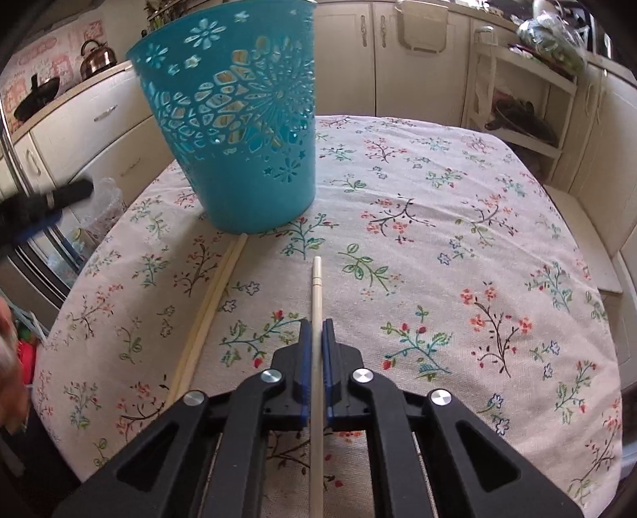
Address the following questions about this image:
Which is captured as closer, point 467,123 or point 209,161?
point 209,161

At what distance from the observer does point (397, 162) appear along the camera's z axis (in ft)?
0.792

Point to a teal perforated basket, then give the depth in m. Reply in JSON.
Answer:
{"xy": [245, 134], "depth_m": 0.124}

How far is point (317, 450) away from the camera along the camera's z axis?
87 mm

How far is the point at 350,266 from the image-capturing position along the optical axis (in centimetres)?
15.9

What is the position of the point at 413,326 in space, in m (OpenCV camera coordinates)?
(0.053, 0.037, 0.127)

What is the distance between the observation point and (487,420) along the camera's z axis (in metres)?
0.083

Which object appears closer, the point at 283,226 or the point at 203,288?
the point at 203,288

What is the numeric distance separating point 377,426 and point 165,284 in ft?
0.564

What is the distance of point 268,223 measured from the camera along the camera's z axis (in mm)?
184

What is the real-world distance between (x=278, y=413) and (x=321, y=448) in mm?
46

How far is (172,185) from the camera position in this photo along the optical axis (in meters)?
0.260

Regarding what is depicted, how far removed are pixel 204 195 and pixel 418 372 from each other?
17.6 cm

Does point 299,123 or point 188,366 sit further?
point 299,123

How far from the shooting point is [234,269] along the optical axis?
0.166 m

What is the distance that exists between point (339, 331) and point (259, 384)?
0.065 m

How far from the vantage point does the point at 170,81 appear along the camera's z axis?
8.7 cm

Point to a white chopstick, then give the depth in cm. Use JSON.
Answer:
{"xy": [317, 288], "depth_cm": 14.6}

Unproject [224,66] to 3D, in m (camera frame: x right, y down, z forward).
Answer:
(-0.045, -0.095, 0.088)

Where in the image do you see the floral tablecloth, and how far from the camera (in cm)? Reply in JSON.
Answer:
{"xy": [439, 239], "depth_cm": 16.6}
